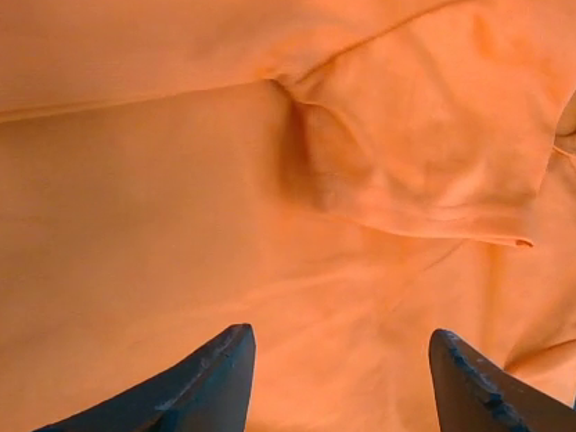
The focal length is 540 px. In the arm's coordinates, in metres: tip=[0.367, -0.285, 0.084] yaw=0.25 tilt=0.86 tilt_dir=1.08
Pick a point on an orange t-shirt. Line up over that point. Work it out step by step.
Orange t-shirt: pixel (335, 143)
Where the gripper would land: (227, 283)
Error right in the image ≈ 0.035 m
Error up in the image ≈ 0.052 m
Image right, in the arm's axes = (cos(yaw), sin(yaw)) = (cos(0.25), sin(0.25)) = (0.969, 0.247)
Image up, in the arm's axes = (-sin(yaw), cos(yaw)) = (-0.247, 0.969)
Move = error right × image right + error up × image up = 0.035 × (0.969, 0.247) + 0.052 × (-0.247, 0.969) = (0.021, 0.059) m
New position = tip + move = (0.367, -0.285) + (0.021, 0.059) = (0.388, -0.226) m
Length of the move = √(0.021² + 0.059²) = 0.063 m
Lined up to begin with (within 0.02 m)? 0.063 ≥ 0.02, so no
